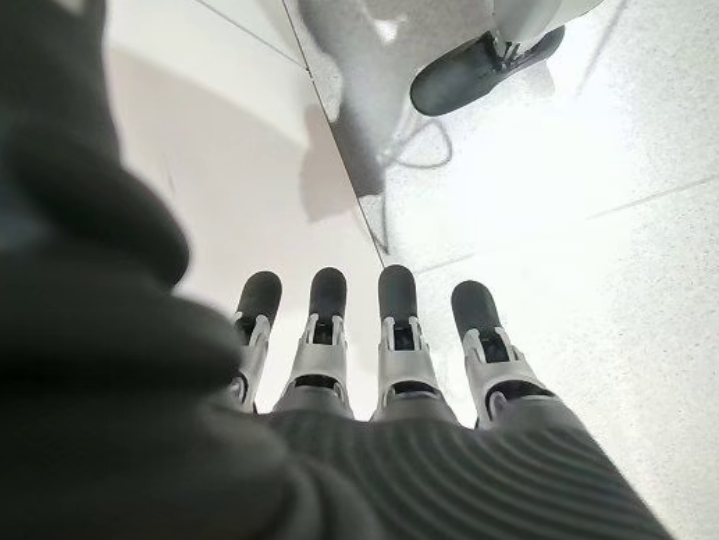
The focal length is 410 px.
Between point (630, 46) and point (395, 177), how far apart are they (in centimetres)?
31.3

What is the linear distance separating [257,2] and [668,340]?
653mm

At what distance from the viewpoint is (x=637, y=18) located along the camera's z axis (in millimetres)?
526

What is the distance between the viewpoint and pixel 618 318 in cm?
59.4

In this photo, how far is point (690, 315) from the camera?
0.577 m

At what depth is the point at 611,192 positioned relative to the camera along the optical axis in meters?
0.568

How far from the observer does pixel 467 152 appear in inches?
23.10

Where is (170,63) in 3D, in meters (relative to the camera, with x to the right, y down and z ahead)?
(-0.109, -0.119, 0.237)

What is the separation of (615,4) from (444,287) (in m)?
0.396

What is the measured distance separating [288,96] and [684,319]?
22.80 inches

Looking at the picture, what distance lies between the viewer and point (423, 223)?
2.010 feet

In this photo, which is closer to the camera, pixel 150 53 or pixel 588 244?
pixel 150 53

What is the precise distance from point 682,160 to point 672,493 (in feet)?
1.528

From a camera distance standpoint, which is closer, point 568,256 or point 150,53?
point 150,53

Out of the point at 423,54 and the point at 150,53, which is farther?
the point at 423,54

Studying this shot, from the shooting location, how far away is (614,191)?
0.567 m

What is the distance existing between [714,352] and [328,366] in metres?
0.683

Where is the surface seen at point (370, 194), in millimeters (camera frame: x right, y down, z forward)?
(15, -110, 615)

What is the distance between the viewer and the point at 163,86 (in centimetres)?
22.4

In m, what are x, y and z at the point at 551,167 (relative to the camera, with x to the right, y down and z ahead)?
(0.251, -0.133, 0.575)

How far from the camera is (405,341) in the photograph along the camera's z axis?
111 mm
